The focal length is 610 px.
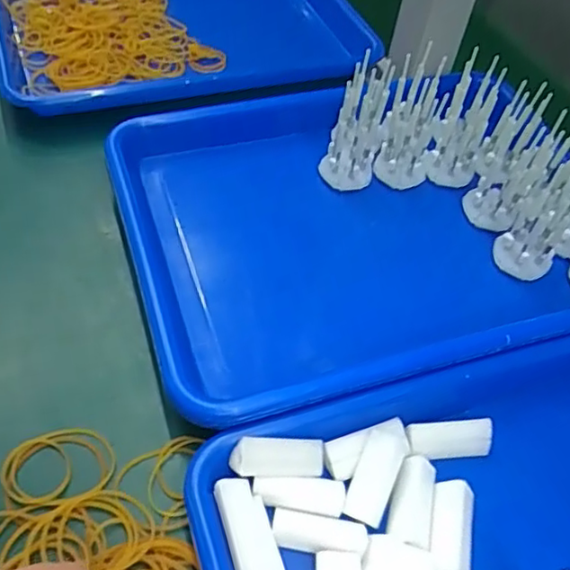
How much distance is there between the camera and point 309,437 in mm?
316

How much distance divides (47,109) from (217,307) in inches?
9.23

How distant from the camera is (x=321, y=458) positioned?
1.030 ft

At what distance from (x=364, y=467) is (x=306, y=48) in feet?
1.772

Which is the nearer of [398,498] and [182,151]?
[398,498]

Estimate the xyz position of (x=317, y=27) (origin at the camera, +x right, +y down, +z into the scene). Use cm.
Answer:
(3.8, -29.6, 70.3)

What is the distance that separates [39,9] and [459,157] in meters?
0.421

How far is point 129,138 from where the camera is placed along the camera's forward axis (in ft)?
1.434

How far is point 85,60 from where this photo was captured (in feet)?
1.725

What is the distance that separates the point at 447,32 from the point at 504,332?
0.872ft

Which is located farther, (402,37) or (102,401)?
(402,37)

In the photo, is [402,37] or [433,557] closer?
[433,557]

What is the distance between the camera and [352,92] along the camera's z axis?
44.2 centimetres

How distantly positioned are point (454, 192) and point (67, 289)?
0.284 m

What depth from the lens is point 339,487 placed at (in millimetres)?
309

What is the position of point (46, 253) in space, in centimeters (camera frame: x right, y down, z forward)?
(-16.3, -2.1, 41.7)

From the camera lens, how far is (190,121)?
45.6cm

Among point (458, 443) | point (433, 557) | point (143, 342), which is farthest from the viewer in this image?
point (143, 342)

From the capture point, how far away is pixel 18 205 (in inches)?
17.17

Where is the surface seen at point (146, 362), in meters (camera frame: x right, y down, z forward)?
(-0.082, 0.046, 0.363)

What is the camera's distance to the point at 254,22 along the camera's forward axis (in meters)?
0.696

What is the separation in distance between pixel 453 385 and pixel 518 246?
0.121 m

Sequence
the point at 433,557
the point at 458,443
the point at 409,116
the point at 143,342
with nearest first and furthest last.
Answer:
1. the point at 433,557
2. the point at 458,443
3. the point at 143,342
4. the point at 409,116
